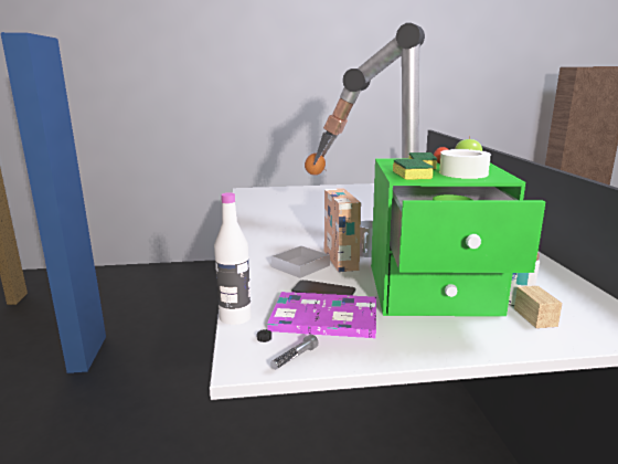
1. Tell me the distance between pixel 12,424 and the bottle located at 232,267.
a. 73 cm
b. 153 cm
b. 153 cm
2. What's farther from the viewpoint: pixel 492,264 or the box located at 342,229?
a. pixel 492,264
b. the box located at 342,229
b. the box located at 342,229
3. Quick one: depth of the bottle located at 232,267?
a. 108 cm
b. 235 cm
a. 108 cm
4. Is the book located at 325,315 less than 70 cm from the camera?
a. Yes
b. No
b. No
